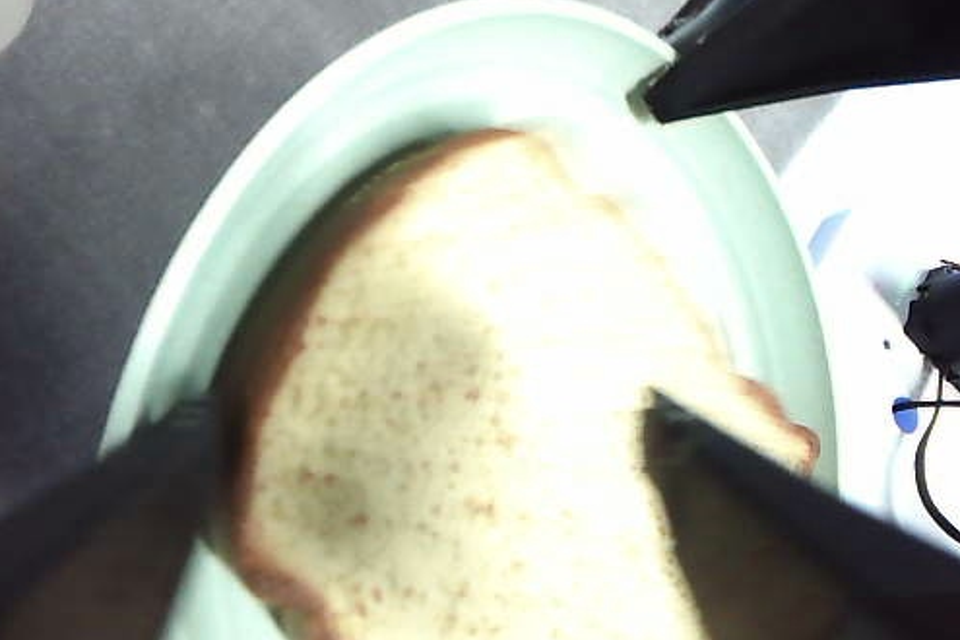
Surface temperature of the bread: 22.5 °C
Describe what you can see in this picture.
A slice of bread with a brown crust lies on a pale green plate, with bright light washing out part of it. Two dark gripper fingers reach in from the lower left and lower right, and another dark, pointed object touches the plate's rim at the upper right. The surface to the left is dark grey, while the area to the right is mostly bright white with some blue marks and a black object with a wire.

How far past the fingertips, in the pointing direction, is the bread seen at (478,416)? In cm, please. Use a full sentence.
Along the gripper's pointing direction, the bread seen at (478,416) lies ahead of the fingertips by 0.7cm.

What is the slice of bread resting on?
The slice of bread is resting on a pale green plate.

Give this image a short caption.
Gripper over sliced bread on a green plate

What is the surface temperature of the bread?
22.5 °C

